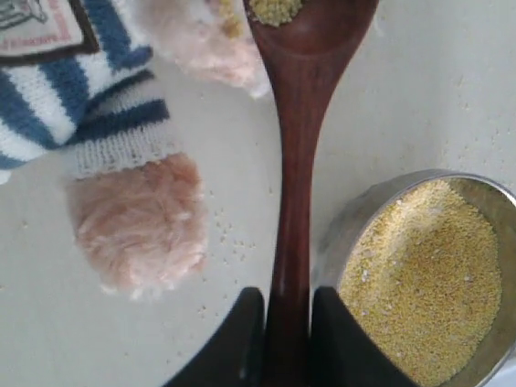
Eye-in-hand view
- Does aligning the hand with the metal bowl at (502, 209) involve moving right? (Y/N)
= Y
- depth of the metal bowl
(Unit: m) No need to be exact.
= 0.26
- How far away along the pointing direction is the wooden spoon from the gripper fingertips, in m? No need to be exact.
= 0.02
- What would it take, sideways and vertically, for the arm to point at the wooden spoon, in m? No need to be exact.
= right by 0.01, then up by 0.07
